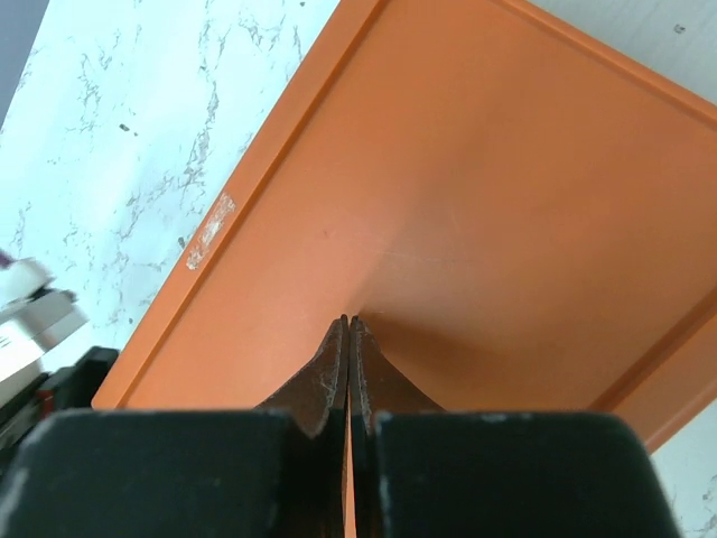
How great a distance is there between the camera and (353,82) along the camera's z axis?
0.499 ft

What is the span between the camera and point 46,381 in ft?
0.831

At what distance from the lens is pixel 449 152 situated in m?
0.142

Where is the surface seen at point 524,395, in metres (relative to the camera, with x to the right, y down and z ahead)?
(0.052, 0.038, 0.134)

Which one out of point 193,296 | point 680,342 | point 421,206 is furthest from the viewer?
point 193,296

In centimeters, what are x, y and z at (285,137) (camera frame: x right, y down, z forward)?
(-2.6, -4.8, 15.9)

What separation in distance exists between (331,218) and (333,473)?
111 millimetres

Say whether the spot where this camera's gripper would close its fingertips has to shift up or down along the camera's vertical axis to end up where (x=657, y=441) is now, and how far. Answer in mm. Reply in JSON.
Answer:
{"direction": "down", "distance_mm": 26}

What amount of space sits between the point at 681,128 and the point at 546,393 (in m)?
0.083

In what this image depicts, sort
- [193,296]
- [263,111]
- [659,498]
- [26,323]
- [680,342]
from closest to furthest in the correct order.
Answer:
[659,498] → [680,342] → [193,296] → [26,323] → [263,111]

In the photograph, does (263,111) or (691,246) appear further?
(263,111)

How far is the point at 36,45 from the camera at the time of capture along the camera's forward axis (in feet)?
1.480

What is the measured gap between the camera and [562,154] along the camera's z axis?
0.129 metres

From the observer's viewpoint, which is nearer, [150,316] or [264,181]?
[264,181]

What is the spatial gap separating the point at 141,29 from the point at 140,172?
0.422 feet

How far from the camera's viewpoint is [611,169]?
12.4 cm

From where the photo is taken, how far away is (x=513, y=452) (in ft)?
0.107

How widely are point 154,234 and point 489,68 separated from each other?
1.102 ft

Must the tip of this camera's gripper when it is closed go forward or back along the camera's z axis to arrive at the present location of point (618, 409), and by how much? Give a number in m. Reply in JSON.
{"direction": "back", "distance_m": 0.027}

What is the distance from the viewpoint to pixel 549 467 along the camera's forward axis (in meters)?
0.032

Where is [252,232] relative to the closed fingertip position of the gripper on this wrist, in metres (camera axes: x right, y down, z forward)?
(-0.038, -0.035, 0.020)

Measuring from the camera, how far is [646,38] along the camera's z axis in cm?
19.4

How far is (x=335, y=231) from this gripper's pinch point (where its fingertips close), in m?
0.036

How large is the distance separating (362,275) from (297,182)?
0.139ft

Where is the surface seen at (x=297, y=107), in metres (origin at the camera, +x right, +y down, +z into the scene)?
(-0.021, -0.059, 0.157)

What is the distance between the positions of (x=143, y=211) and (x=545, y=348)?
0.367 meters
